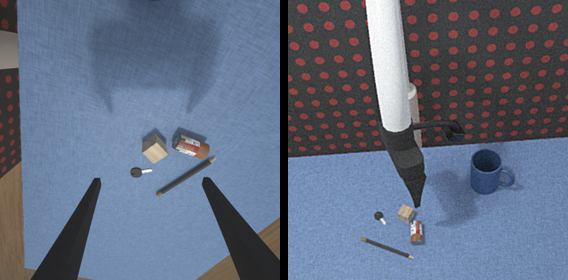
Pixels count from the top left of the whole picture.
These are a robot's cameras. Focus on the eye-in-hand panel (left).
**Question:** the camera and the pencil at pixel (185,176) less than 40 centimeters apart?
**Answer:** yes

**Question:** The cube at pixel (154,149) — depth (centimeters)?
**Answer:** 21.8 centimeters

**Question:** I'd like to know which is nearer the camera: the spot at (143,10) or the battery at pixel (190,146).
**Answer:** the spot at (143,10)

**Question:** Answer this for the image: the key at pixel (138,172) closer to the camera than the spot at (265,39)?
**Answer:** no

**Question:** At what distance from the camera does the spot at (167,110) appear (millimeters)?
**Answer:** 218 millimeters

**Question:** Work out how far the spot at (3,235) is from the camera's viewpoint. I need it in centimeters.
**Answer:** 148.7 centimeters

